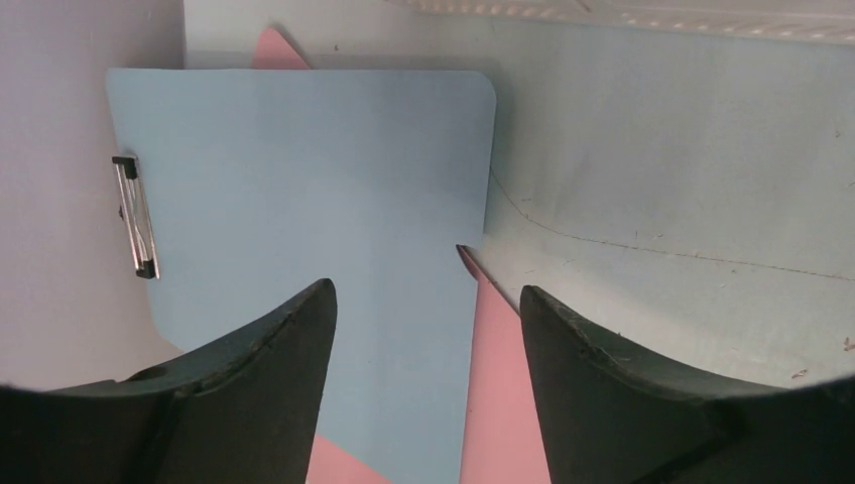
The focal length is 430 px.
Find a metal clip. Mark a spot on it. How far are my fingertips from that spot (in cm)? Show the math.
Where the fingertips would meet: at (425, 295), depth ≈ 14.9 cm
Metal clip: at (134, 209), depth ≈ 33.0 cm
Ahead = object depth - fingertip depth = 33.0 - 14.9 = 18.1 cm
Right of the fingertips ≈ -22.5 cm
Down from the fingertips ≈ -4.4 cm
Distance = √(ahead² + right² + down²) = √(18.1² + (-22.5)² + (-4.4)²) = 29.2 cm
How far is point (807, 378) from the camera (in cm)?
12.8
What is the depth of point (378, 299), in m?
0.220
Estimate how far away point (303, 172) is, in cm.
23.0
